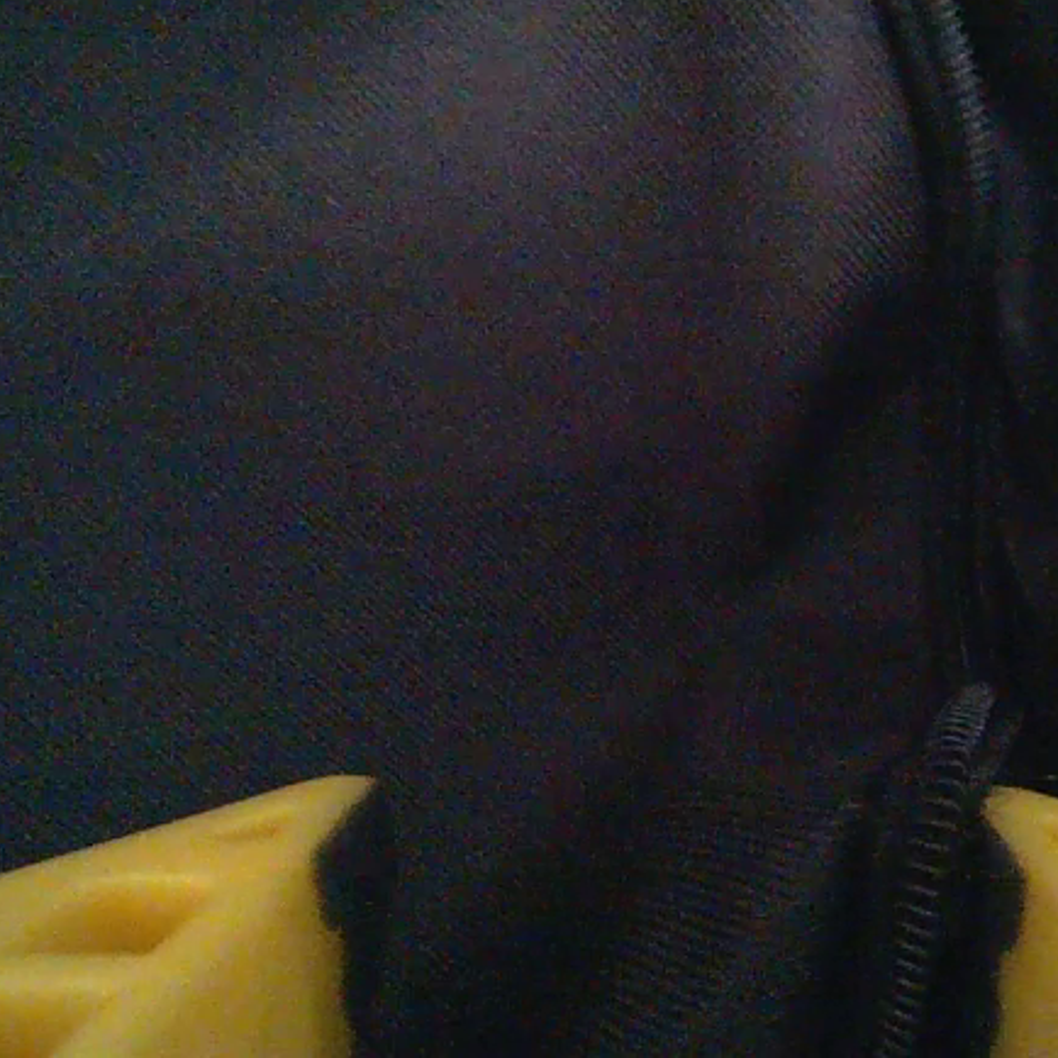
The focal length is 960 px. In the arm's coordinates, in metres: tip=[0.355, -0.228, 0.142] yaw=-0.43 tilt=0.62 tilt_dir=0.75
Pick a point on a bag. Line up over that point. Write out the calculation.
Bag: pixel (557, 362)
Going straight down, the gripper lands at: (621, 786)
Error right in the image ~ -0.006 m
Error up in the image ~ 0.054 m
Image right, in the arm's axes = (cos(yaw), sin(yaw)) = (cos(-0.43), sin(-0.43)) = (0.909, -0.417)
Image up, in the arm's axes = (-sin(yaw), cos(yaw)) = (0.417, 0.909)
Move = error right * image right + error up * image up = -0.006 * (0.909, -0.417) + 0.054 * (0.417, 0.909) = (0.017, 0.052) m
New position = tip + move = (0.355, -0.228) + (0.017, 0.052) = (0.372, -0.176) m
Length of the move = sqrt(0.017**2 + 0.052**2) = 0.055 m
Lined up before the move (within 0.02 m)? 0.055 >= 0.02, so no
